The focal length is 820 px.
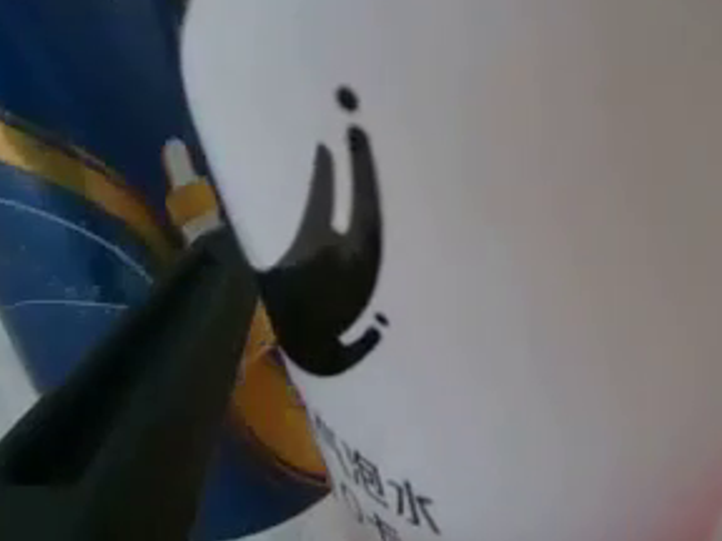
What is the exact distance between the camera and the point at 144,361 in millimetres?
98

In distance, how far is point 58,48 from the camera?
4.75 inches

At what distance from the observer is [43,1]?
0.12 m

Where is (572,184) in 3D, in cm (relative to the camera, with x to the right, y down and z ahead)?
(1.3, -0.5, 4.8)

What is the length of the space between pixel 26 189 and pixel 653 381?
104mm

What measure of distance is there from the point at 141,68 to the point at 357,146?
0.08m

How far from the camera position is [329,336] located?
0.06m

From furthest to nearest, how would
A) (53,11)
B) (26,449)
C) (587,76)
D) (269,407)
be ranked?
1. (269,407)
2. (53,11)
3. (26,449)
4. (587,76)

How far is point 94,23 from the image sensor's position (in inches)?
4.76

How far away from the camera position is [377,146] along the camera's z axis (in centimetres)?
5.3

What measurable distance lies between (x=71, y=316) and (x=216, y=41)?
0.09 meters

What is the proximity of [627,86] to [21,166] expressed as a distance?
105 millimetres

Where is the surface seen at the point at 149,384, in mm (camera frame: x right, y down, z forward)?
(-22, 12, 94)

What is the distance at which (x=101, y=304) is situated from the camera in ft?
0.46

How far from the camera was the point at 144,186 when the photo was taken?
134 millimetres

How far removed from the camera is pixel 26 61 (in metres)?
0.12

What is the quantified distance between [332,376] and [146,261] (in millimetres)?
77

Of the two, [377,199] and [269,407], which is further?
[269,407]

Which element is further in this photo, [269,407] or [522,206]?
[269,407]

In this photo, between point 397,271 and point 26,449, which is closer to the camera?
point 397,271

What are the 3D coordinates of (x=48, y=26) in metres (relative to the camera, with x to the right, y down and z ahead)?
(-0.040, -0.032, 0.119)

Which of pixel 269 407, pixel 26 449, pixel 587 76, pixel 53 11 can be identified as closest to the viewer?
pixel 587 76
